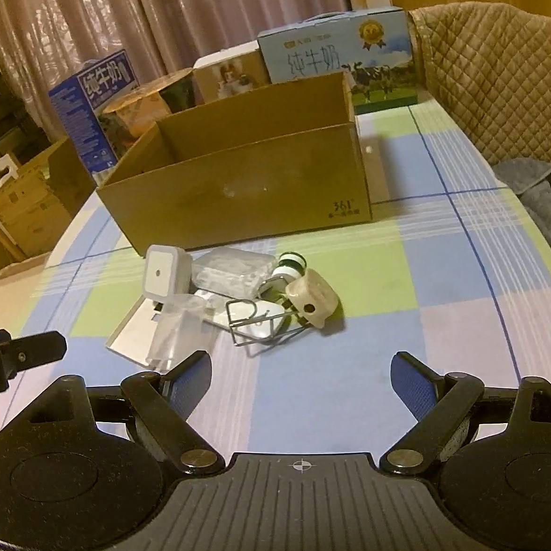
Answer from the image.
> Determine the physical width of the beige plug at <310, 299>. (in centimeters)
4.4 centimeters.
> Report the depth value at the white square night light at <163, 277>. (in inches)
14.8 inches.
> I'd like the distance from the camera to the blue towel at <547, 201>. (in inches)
25.9 inches.
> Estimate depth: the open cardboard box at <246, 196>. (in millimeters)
392 millimeters.
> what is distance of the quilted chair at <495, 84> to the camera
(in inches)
24.8 inches.
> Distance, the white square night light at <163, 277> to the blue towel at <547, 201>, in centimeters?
79.4 centimeters.
